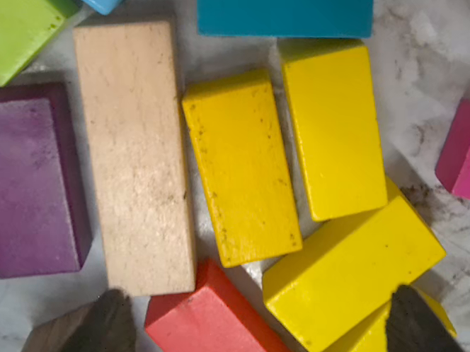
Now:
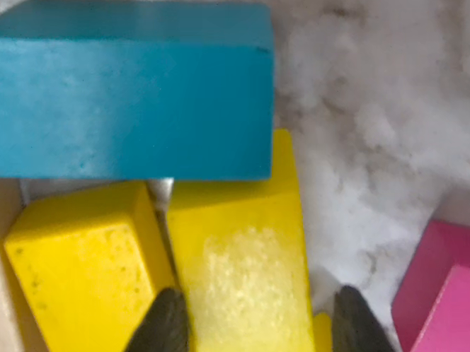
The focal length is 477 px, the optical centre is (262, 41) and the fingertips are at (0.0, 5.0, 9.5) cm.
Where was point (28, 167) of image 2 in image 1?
[223, 28]
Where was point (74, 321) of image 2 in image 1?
[224, 163]
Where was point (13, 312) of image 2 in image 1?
[183, 157]
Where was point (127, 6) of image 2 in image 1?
out of view
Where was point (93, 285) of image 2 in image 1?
[239, 133]
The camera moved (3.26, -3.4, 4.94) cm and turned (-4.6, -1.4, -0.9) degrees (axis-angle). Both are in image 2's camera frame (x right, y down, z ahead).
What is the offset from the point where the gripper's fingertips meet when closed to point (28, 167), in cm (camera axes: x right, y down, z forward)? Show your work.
Same point in image 1: (223, 28)
Lens distortion: small
Without the rotation = (223, 28) rotated by (4.6, 1.4, 0.9) degrees = (235, -11)
Shift in x = 235 − 28 = 207 px
Pixels from centre = 235 − 262 = -27 px
Depth = (focal length × move right − pixels from centre × move ahead) ÷ shift = (477 × 3.26 − (-27) × 4.94) ÷ 207 = (1555.02 − (-133.38)) ÷ 207 = 1688.4 ÷ 207 = 8.2 cm
Right of the camera ≈ -4.0 cm
Down from the camera ≈ 2.0 cm
From the fingertips = (right, down, depth) − fingertips = (-4.0, 2.0, 8.2) − (0.0, 5.0, 9.5) = (-4.0, -3.0, -1.3) cm
Between the fingers? no
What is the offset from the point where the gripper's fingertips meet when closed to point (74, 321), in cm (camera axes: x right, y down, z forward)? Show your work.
Same point in image 1: (224, 163)
Lens distortion: small
Without the rotation = (224, 163) rotated by (4.6, 1.4, 0.9) degrees = (235, 122)
Shift in y = 122 − 321 = -199 px
Pixels from centre = 122 − 41 = 81 px
Depth = (focal length × move down − pixels from centre × move ahead) ÷ shift = (477 × (-3.4) − 81 × 4.94) ÷ (-199) = (-1621.8 − 400.14) ÷ (-199) = -2021.94 ÷ (-199) = 10.2 cm
Right of the camera ≈ -4.0 cm
Down from the camera ≈ 5.6 cm
From the fingertips = (right, down, depth) − fingertips = (-4.0, 5.6, 10.2) − (0.0, 5.0, 9.5) = (-4.0, 0.6, 0.7) cm
Between the fingers? maybe
